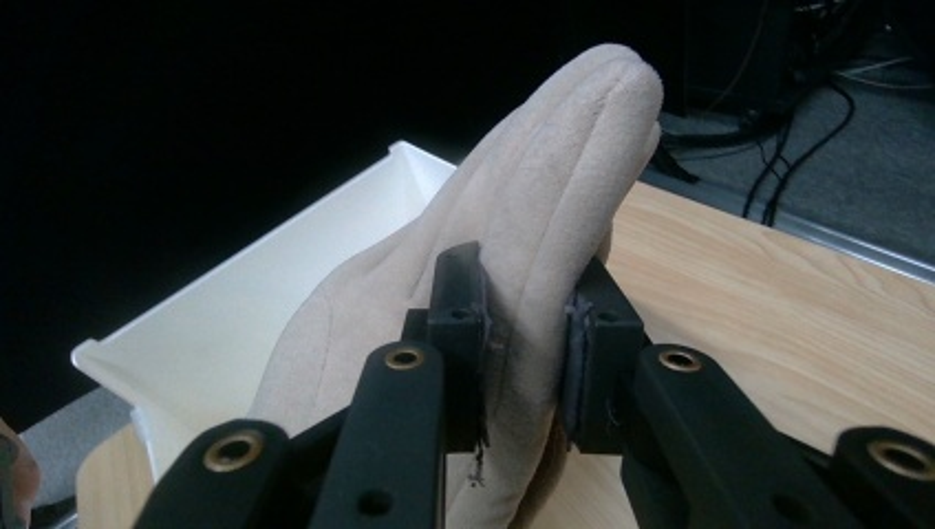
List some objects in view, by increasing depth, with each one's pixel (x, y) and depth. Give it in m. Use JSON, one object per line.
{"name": "white plastic bin", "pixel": [192, 362], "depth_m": 0.369}
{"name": "black cable", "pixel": [660, 159], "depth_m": 1.402}
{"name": "black cable", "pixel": [766, 124], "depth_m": 1.423}

